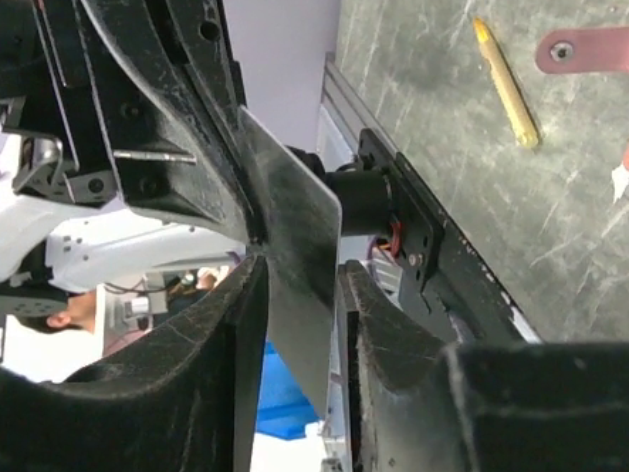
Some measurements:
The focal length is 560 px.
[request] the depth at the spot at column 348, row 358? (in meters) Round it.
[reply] 0.10 meters, roughly.
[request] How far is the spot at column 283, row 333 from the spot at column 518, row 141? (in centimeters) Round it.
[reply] roughly 21 centimeters
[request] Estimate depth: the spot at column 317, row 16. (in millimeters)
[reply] About 706 millimeters from the camera.
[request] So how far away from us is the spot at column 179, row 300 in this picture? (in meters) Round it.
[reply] I'd estimate 1.08 meters.
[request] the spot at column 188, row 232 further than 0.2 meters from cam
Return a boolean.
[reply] true
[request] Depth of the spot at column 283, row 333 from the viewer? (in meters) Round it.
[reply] Depth: 0.18 meters.
